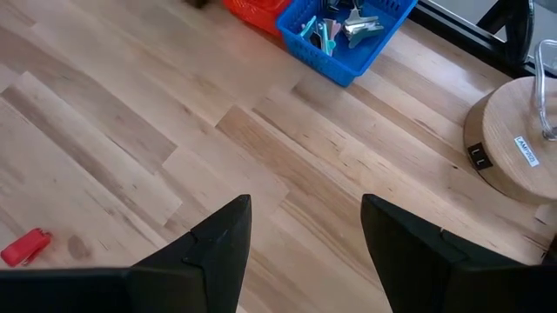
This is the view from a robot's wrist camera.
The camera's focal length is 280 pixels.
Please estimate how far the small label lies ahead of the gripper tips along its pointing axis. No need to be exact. 181 mm
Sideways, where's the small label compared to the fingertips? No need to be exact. right: 246 mm
